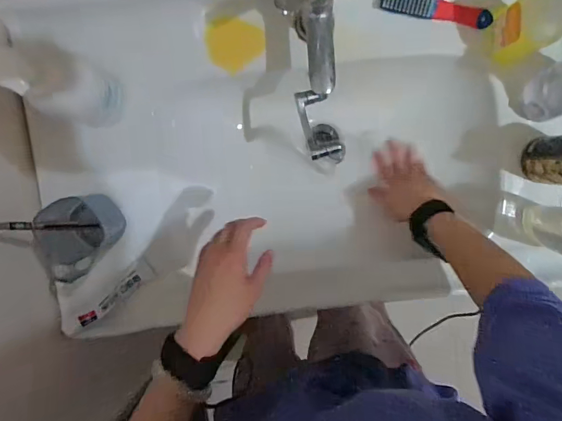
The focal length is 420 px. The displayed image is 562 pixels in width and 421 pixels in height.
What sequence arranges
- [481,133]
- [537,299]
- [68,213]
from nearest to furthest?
[537,299] → [68,213] → [481,133]

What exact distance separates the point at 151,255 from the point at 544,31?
591mm

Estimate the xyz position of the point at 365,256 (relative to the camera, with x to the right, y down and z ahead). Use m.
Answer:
(0.145, 0.078, 0.704)

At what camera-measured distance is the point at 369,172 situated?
0.692m

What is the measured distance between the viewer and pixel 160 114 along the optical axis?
0.610 m

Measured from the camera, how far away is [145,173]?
2.016 feet

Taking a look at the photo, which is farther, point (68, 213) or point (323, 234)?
point (323, 234)

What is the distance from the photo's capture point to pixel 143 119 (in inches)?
23.67

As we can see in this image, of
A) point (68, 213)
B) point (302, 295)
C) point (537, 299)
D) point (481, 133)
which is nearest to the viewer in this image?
point (537, 299)

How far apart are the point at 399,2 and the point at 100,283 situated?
0.581 meters

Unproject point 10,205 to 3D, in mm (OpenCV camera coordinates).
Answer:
(-351, -6, 566)

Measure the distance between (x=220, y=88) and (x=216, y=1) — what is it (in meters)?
0.127

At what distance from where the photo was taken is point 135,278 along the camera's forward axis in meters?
0.604

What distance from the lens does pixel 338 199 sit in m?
0.711

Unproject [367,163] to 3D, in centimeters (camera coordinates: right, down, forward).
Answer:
(14.7, -8.0, 69.3)

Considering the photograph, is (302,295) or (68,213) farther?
(302,295)

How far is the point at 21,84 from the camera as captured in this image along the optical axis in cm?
40.3

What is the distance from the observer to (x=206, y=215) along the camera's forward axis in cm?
67.9

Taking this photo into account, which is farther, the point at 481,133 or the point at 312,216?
the point at 312,216

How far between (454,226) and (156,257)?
0.416 meters

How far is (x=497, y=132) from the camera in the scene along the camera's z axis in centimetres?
58.3

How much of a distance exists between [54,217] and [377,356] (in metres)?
0.491

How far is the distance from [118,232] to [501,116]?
22.11 inches
